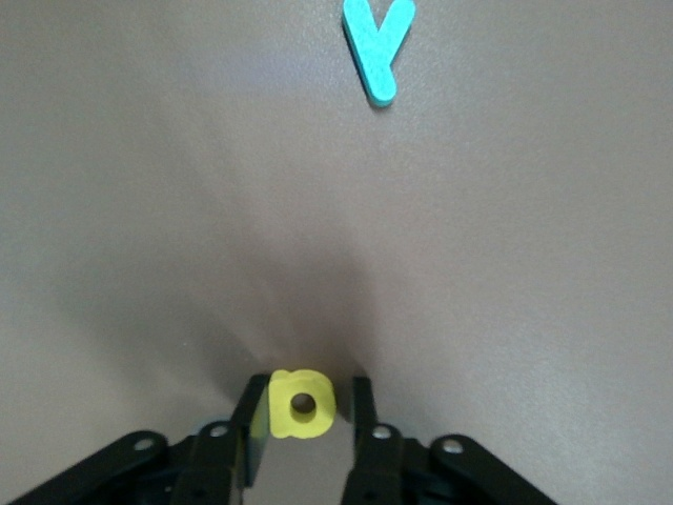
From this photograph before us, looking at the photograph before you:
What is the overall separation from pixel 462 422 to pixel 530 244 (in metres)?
0.073

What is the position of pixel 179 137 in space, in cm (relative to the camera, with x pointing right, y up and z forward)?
(-5.6, 4.1, 14.3)

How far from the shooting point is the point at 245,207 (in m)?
0.146

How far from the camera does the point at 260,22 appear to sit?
0.138 metres

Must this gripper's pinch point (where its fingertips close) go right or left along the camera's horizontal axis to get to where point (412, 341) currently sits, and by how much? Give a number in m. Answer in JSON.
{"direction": "right", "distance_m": 0.039}

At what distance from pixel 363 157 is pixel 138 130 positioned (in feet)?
0.262

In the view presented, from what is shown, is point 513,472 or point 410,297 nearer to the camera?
point 513,472

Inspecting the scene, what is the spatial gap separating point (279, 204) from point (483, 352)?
0.310 feet

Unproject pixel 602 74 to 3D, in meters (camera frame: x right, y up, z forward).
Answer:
(0.092, 0.063, 0.142)

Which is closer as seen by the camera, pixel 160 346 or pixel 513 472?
pixel 513 472

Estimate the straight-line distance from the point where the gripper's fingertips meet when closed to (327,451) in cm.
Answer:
2.0

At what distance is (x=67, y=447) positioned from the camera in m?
0.158

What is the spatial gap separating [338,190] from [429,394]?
0.278 feet

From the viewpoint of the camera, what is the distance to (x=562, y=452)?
0.525ft

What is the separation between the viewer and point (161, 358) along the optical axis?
0.503 ft

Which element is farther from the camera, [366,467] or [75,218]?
[75,218]

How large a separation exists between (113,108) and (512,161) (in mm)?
143

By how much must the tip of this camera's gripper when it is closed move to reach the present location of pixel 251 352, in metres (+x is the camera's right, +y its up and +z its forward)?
(-0.022, 0.022, -0.010)

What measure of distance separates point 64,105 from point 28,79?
1.4 centimetres

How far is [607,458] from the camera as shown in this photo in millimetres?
160

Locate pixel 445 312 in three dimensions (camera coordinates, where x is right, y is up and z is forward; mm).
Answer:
(40, -22, 152)

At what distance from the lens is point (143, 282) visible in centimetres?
15.0

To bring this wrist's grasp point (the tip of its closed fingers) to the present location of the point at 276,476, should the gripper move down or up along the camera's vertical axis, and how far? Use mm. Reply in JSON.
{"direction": "down", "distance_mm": 28}

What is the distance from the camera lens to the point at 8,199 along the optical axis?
145mm

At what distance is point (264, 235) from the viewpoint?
0.148 m
